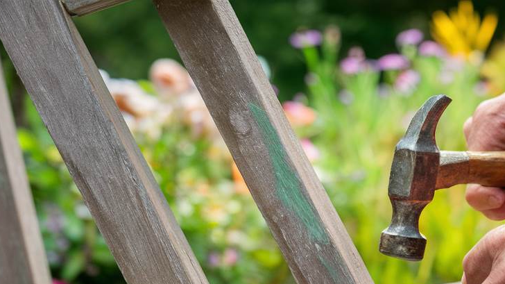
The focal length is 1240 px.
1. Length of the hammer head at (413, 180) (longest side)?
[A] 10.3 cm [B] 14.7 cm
A
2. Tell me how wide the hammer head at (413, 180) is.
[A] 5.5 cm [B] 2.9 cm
B
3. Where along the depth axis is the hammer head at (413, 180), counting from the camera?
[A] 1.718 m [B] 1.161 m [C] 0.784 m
C
